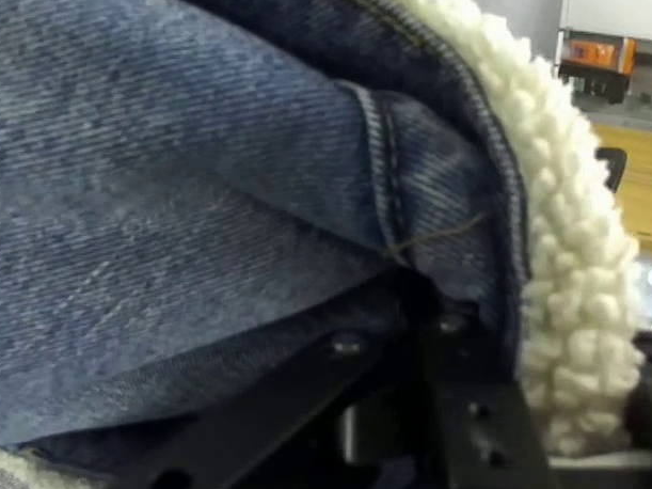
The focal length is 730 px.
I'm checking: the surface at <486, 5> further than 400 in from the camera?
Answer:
no
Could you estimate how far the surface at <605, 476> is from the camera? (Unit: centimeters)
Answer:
~9.6 cm
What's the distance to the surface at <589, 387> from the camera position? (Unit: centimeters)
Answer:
~11.1 cm
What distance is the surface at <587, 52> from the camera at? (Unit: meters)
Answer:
~6.749 m
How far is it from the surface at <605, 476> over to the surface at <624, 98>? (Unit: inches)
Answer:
~298.8 in
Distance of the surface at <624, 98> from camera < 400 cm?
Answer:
no
